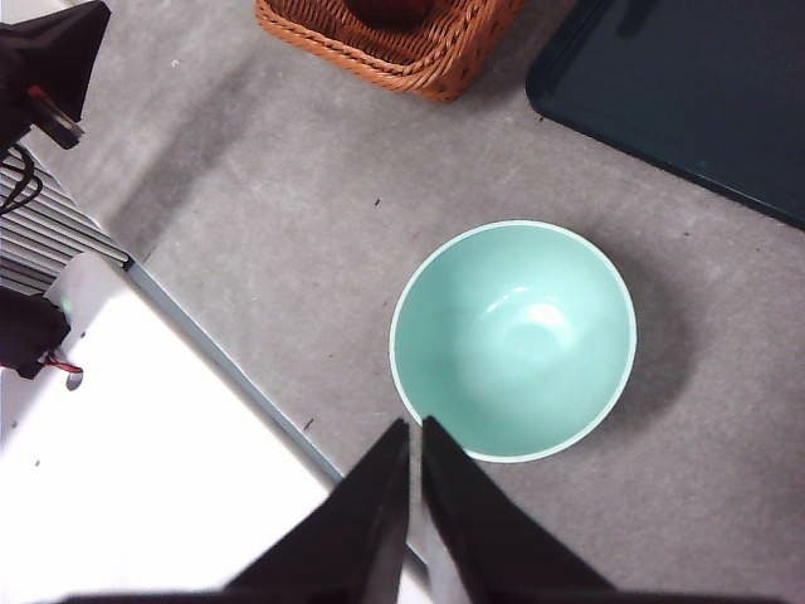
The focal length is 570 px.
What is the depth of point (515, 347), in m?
0.326
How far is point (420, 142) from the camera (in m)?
0.400
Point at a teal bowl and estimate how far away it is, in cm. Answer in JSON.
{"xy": [515, 337], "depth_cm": 32.7}
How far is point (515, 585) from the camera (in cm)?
6.7
